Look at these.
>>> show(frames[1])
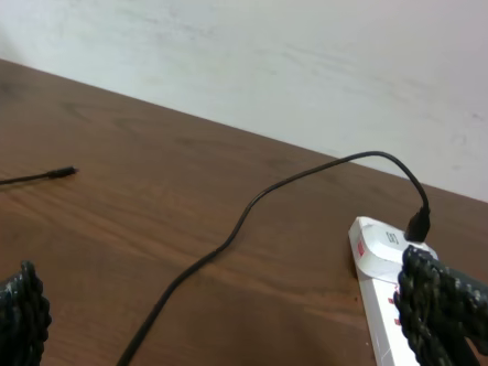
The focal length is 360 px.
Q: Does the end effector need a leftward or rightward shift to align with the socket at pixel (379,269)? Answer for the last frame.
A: My answer: right.
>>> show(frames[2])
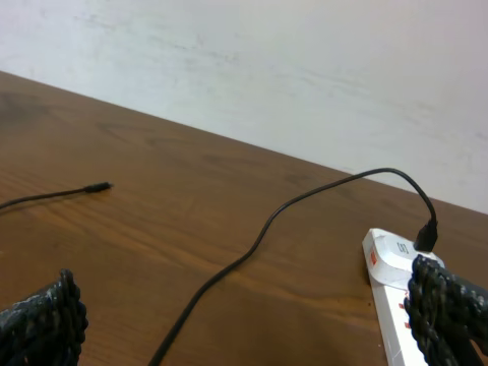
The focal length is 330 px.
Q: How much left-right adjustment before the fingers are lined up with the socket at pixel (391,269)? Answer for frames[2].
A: That's 149 millimetres to the right.
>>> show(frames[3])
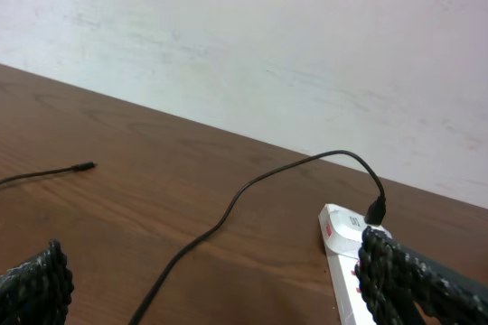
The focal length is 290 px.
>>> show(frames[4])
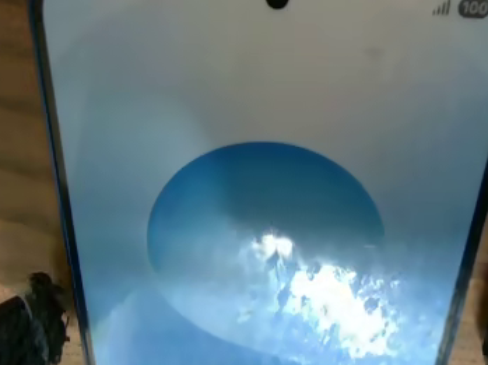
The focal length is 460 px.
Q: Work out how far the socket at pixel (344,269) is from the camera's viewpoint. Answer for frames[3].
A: Its depth is about 310 millimetres.
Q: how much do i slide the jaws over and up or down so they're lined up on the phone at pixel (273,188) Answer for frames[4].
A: Just 0 millimetres to the right and 34 millimetres up.
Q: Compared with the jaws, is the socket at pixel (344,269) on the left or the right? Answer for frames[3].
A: That's right.
